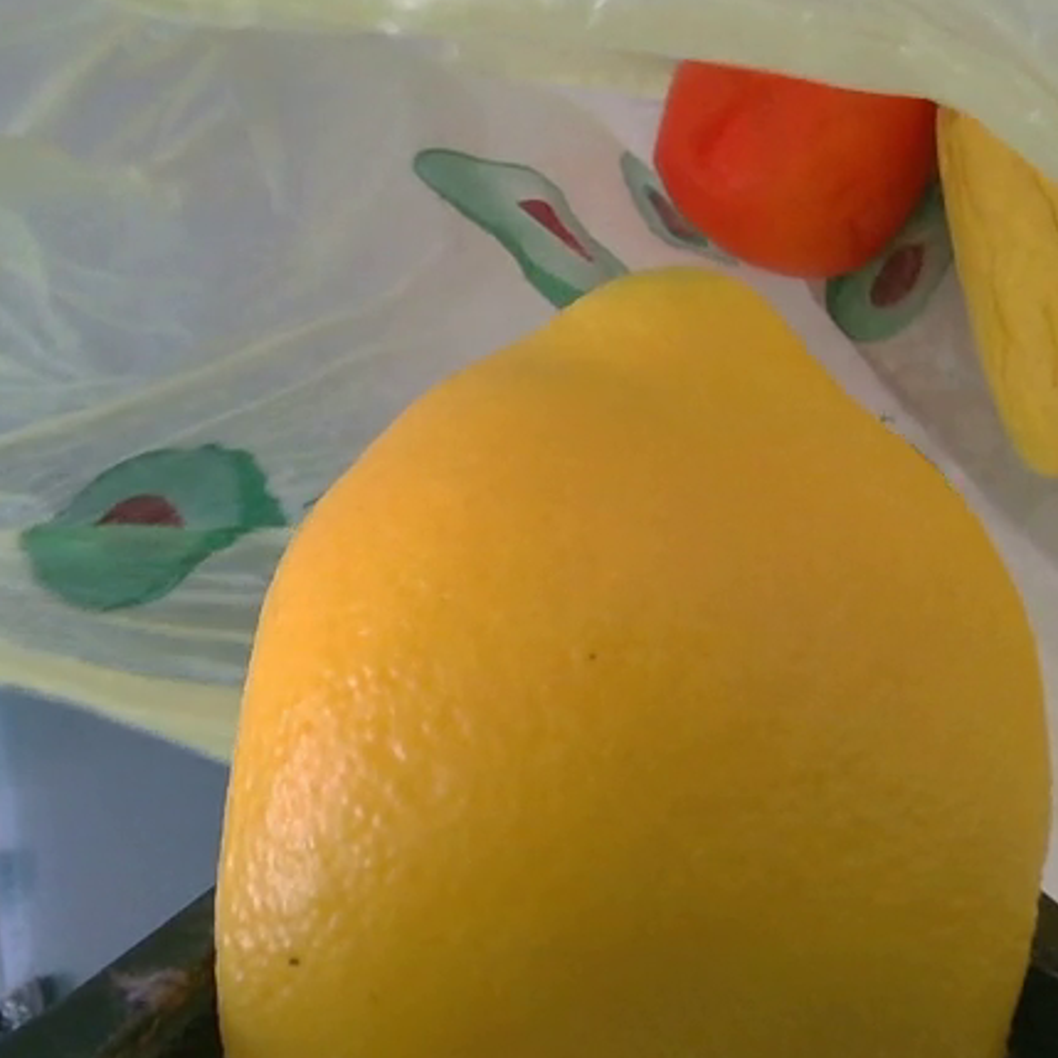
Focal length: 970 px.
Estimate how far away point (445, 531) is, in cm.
6.9
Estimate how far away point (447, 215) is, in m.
0.385
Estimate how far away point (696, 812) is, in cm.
6.5
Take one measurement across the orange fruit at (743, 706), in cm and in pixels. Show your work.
Physical size: about 6.1 cm
Endpoints: (242, 706), (1041, 706)
Apparent size = 1041 - 242 = 799 px
